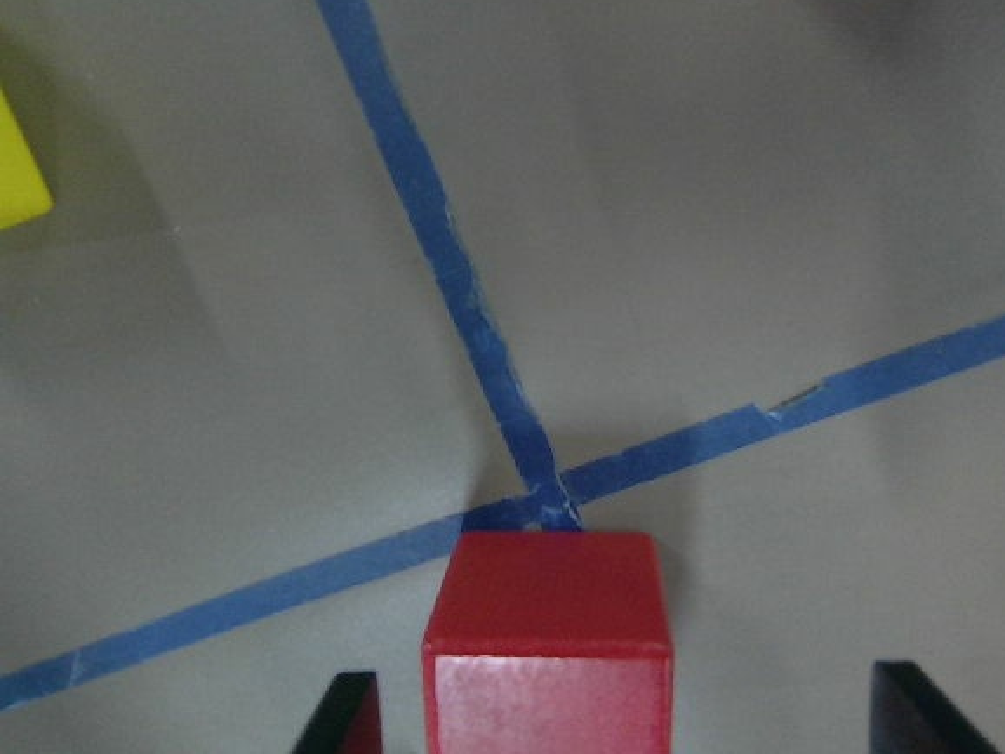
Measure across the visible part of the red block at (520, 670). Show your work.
True size ≈ 4.9 cm
Endpoints: (423, 670), (670, 670)
Apparent size = 670 - 423 = 247 px
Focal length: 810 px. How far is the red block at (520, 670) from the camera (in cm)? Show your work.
Depth = focal length × true size / apparent size = 810 × 4.9 / 247 = 16.1 cm
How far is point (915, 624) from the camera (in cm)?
20.7
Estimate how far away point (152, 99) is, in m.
0.177
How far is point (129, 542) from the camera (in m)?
0.207
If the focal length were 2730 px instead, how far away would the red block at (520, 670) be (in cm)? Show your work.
Depth = focal length × true size / apparent size = 2730 × 4.9 / 247 = 54.2 cm
